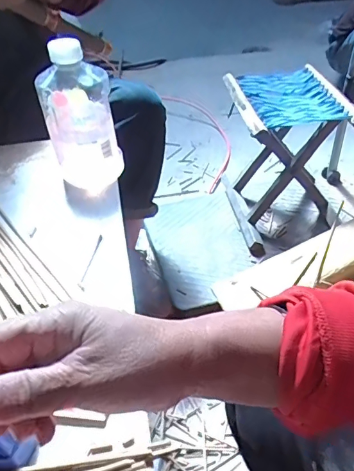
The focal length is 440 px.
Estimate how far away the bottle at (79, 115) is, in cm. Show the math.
Opposite edges: (54, 38), (99, 192)
Physical size ≈ 23.4 cm
Size in pixels = √((99 − 54)² + (192 − 38)²) = 160 px
Distance = focal length × physical size ÷ size in pixels = 440 × 23.4 ÷ 160 = 64.3 cm
